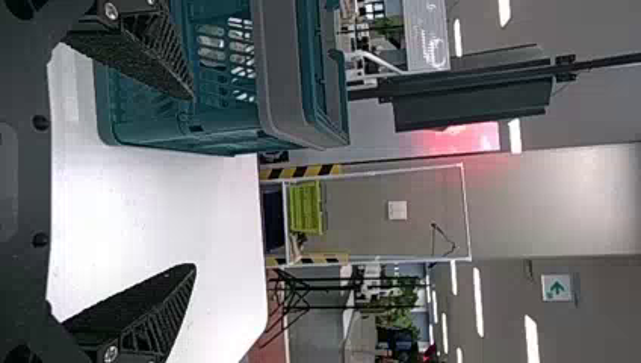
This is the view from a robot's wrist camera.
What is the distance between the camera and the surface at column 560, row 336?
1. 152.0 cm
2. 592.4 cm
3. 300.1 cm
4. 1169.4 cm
3
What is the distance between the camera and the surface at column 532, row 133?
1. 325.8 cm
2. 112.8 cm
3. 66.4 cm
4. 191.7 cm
1
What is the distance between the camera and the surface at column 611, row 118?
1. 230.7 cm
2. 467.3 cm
1
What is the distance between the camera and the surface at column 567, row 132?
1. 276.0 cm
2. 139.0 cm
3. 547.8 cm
1
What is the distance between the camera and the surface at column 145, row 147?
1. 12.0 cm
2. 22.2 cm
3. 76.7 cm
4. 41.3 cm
4
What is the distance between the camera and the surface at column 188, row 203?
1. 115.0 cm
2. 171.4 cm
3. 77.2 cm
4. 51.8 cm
4
